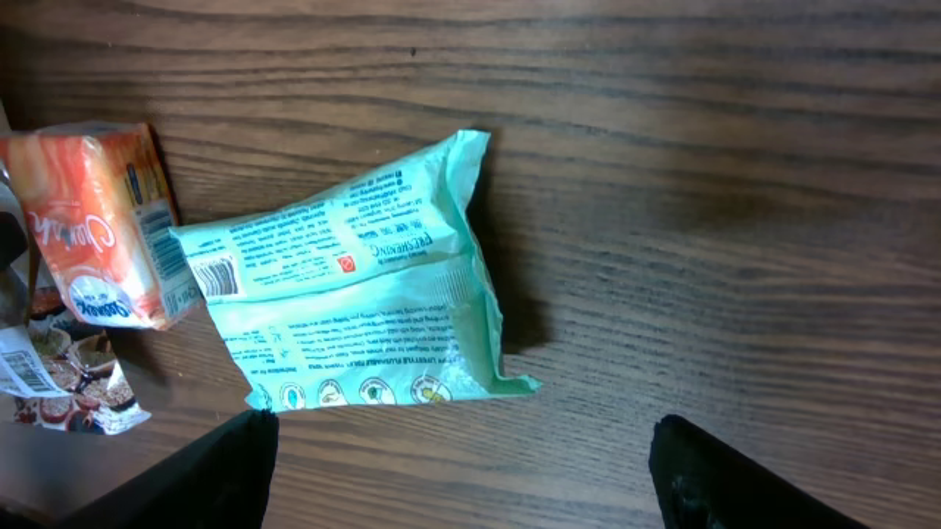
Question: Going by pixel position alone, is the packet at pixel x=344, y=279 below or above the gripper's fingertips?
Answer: above

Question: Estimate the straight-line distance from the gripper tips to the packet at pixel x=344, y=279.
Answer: about 6.8cm

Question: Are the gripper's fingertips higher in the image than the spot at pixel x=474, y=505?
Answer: yes

